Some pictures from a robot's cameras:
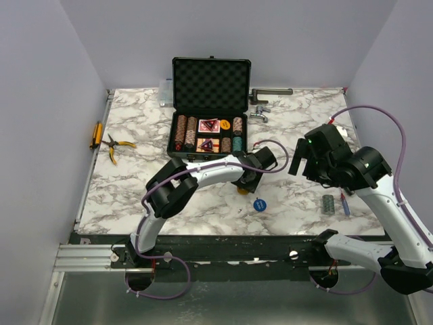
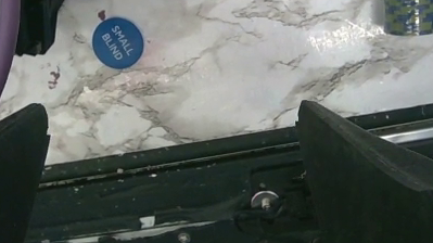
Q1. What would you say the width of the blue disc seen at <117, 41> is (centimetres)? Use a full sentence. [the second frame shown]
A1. Measured across, the blue disc seen at <117, 41> comes to 4.9 centimetres.

